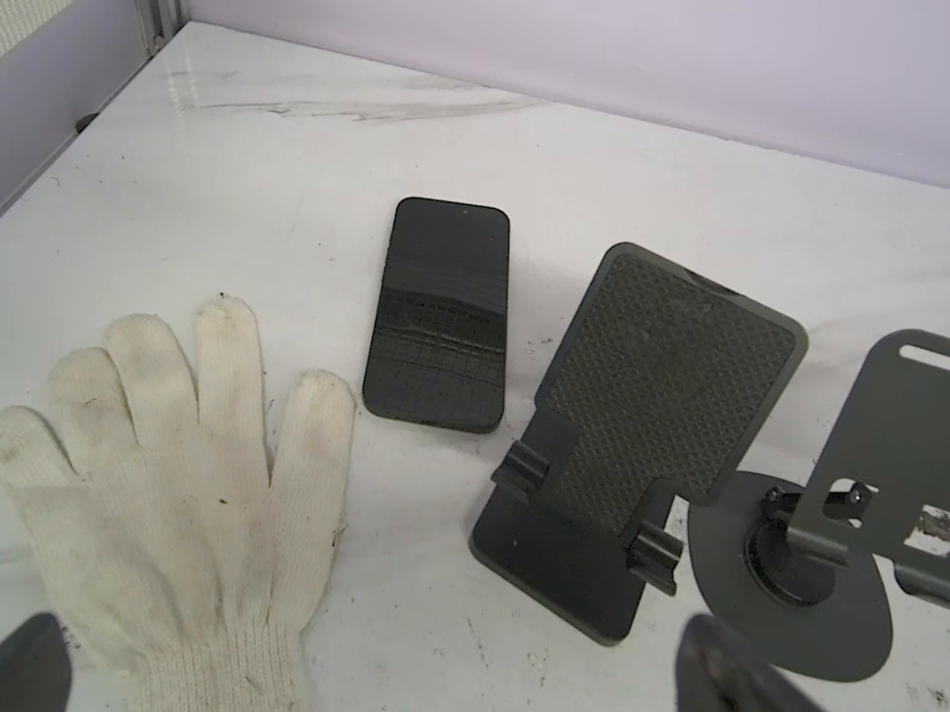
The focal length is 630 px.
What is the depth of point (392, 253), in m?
0.381
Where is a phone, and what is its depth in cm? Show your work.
Location: (434, 376)
Endpoints: (378, 302), (506, 323)
Size in pixels = sqrt((506 - 378)^2 + (323 - 302)^2) = 130 px
Actual size ≈ 7.3 cm
Distance = focal length * actual size / size in pixels = 630 * 7.3 / 130 = 35.4 cm
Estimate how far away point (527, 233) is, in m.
0.402
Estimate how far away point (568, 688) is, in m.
0.244
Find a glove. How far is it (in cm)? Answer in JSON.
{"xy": [180, 546], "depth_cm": 26.2}
